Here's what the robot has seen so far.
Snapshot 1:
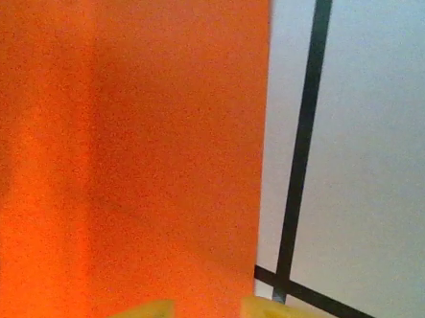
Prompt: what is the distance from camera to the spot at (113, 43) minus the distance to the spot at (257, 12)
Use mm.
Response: 38 millimeters

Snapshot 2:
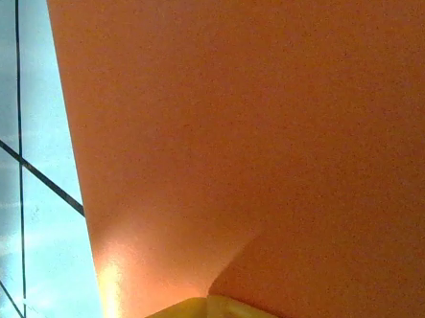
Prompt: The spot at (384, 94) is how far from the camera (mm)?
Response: 56 millimeters

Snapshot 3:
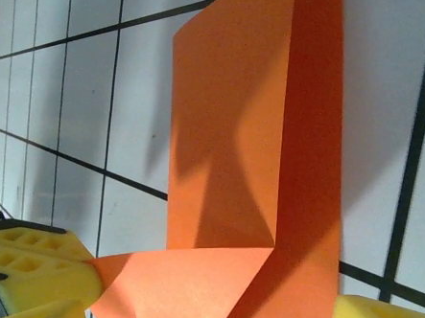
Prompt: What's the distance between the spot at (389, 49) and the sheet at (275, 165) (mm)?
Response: 50 millimeters

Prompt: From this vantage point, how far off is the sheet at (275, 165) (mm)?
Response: 130 millimeters

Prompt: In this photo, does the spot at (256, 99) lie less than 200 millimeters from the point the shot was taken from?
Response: Yes

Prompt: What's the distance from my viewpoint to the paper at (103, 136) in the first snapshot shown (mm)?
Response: 143 millimeters

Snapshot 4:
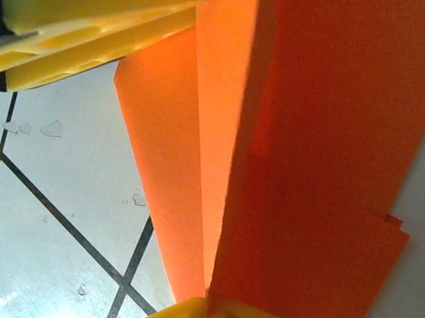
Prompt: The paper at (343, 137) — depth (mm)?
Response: 87 millimeters

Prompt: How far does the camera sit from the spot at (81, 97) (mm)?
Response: 144 millimeters

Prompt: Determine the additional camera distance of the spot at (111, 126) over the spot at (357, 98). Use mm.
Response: 49 millimeters

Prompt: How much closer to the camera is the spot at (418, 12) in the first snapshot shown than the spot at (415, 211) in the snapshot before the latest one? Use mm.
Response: 39 millimeters

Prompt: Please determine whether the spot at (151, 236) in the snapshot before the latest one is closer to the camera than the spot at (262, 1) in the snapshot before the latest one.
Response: No

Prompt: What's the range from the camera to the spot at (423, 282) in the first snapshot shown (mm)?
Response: 75 millimeters

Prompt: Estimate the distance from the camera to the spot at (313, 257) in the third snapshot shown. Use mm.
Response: 135 millimeters

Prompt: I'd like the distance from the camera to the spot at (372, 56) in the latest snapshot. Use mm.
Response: 84 millimeters

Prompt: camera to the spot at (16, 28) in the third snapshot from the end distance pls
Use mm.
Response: 168 millimeters

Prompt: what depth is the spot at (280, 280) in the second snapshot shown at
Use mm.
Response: 75 millimeters

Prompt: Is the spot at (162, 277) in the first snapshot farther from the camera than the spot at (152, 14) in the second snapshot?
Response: Yes

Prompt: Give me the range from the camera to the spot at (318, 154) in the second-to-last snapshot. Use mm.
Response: 136 millimeters

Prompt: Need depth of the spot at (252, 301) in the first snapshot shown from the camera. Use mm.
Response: 85 millimeters

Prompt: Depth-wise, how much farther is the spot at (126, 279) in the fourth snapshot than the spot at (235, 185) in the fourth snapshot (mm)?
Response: 47 millimeters

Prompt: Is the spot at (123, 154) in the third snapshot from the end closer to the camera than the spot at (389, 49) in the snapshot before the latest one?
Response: Yes

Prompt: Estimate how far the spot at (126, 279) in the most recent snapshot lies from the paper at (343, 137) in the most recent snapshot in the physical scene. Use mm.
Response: 87 millimeters

